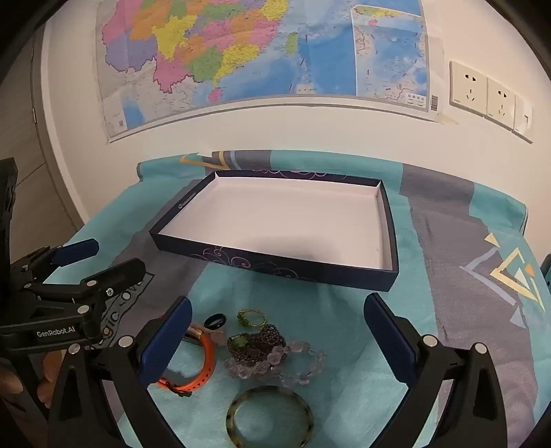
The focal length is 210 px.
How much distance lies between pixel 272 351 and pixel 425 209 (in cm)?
30.1

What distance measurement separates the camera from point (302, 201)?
316 mm

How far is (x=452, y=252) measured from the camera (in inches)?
8.10

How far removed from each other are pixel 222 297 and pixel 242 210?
15.2 centimetres

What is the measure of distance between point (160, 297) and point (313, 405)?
0.189m

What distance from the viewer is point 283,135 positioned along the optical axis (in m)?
0.376

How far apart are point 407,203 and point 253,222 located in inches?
9.45

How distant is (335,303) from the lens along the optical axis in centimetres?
18.5

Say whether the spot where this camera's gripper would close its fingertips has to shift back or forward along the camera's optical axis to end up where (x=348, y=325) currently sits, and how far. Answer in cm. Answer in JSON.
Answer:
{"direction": "forward", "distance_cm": 3.7}

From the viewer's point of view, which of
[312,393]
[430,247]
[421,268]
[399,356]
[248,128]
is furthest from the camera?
[248,128]

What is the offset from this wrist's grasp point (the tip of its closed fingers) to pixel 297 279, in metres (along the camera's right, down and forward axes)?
(0.019, 0.005, 0.082)

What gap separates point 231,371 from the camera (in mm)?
129

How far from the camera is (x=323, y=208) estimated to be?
297 mm

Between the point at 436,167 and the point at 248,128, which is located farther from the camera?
the point at 248,128

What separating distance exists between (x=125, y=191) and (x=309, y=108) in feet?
1.656

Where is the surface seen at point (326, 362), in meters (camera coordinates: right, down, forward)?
(0.039, 0.098, 0.143)

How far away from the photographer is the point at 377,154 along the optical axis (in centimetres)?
33.6

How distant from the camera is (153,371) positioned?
0.197 ft

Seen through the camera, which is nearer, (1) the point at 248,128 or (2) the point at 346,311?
(2) the point at 346,311

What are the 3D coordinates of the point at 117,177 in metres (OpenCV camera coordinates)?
(-0.620, -0.236, 0.626)

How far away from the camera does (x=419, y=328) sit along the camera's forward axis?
147 mm

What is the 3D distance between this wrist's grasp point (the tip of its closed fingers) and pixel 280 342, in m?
0.049

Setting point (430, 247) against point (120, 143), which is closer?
point (430, 247)

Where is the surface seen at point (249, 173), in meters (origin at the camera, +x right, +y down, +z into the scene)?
(-0.048, -0.114, 0.358)

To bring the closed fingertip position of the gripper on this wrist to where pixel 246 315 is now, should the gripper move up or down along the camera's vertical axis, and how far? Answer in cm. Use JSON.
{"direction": "down", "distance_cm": 3.5}

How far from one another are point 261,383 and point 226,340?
4.9cm

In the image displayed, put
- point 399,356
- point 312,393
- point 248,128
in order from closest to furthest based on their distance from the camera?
point 399,356 < point 312,393 < point 248,128
